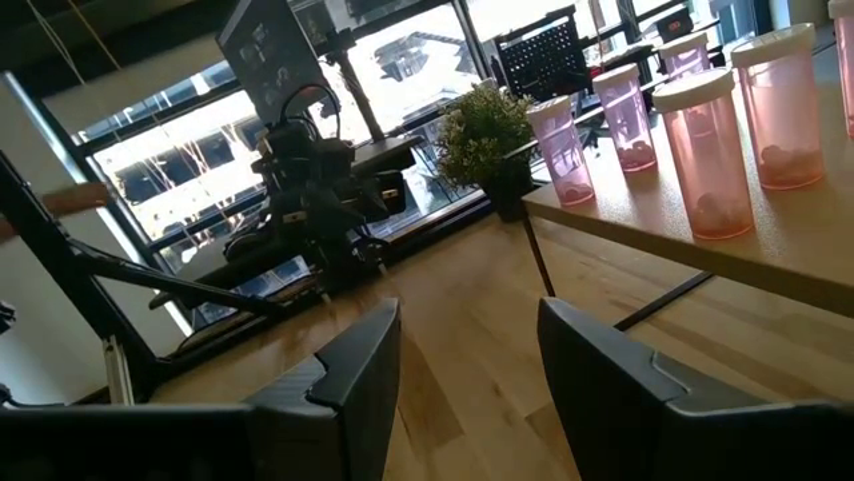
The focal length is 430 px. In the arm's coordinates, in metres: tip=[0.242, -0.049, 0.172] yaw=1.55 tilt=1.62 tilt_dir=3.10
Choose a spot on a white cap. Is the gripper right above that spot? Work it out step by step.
White cap: pixel (790, 40)
Going straight down, the gripper lands: below the picture
Gap right in the picture: about 0.140 m
Gap up in the picture: about 0.077 m
Picture right, in the arm's axes = (cos(yaw), sin(yaw)) = (cos(1.55), sin(1.55)) = (0.021, 1.000)
Picture up, in the arm's axes = (-sin(yaw), cos(yaw)) = (-1.000, 0.021)
Move = gap right * picture right + gap up * picture up = 0.140 * (0.021, 1.000) + 0.077 * (-1.000, 0.021) = (-0.074, 0.142) m
New position = tip + move = (0.242, -0.049) + (-0.074, 0.142) = (0.168, 0.093) m
Distance to move = sqrt((-0.074)^2 + 0.142^2) = 0.160 m
Lined up (within 0.02 m)? 0.160 >= 0.02, so no
